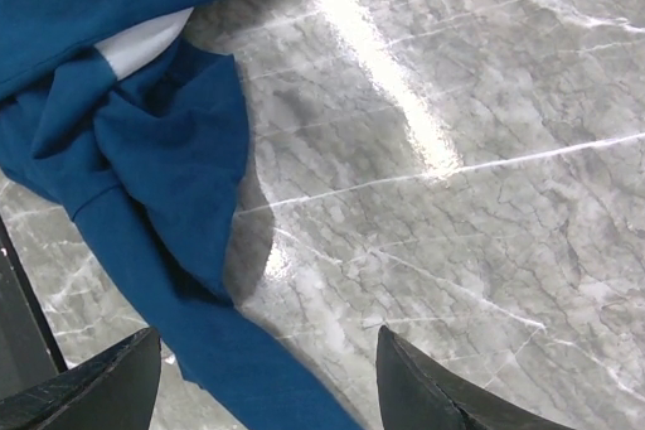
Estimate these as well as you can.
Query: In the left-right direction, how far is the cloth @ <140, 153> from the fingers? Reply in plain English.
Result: Best guess: 73 millimeters left.
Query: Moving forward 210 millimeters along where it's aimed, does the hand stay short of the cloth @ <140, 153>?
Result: No.
